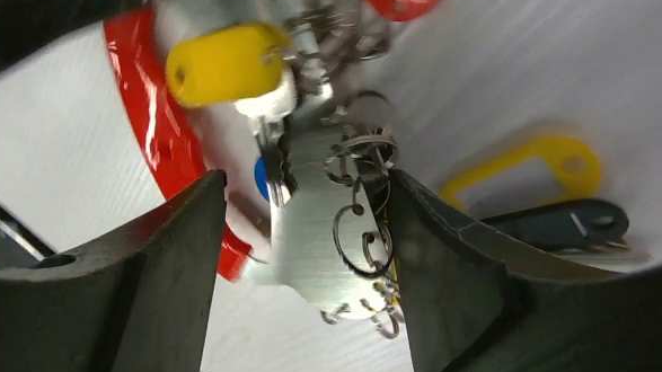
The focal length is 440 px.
### If someone accidentally deleted half the image and the black tag near x=565, y=222 survived, which half went, left or right?
Left.

### Could the gripper sweep through the whole right half of the photo and hit the black tag near x=565, y=222?
Yes.

